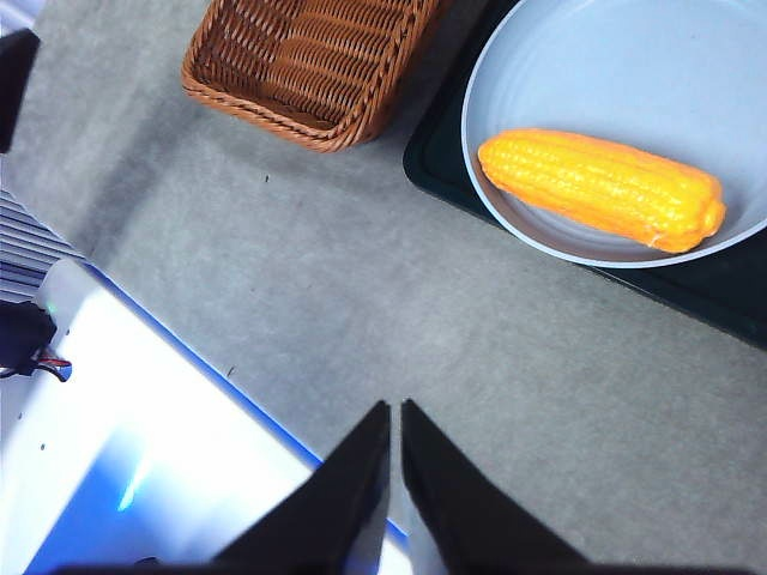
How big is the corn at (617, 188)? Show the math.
Physical size ≈ 13.3 cm
Opposite edges: (483, 144), (721, 223)
Size in the image = √((721 − 483)² + (223 − 144)²) = 251 px
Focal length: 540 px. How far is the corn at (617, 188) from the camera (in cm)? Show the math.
Distance = focal length × physical size ÷ size in the image = 540 × 13.3 ÷ 251 = 28.6 cm
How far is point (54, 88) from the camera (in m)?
0.619
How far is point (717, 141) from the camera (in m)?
0.294
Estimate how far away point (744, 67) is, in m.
0.296
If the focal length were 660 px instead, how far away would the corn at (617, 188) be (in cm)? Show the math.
Distance = focal length × physical size ÷ size in the image = 660 × 13.3 ÷ 251 = 35.0 cm
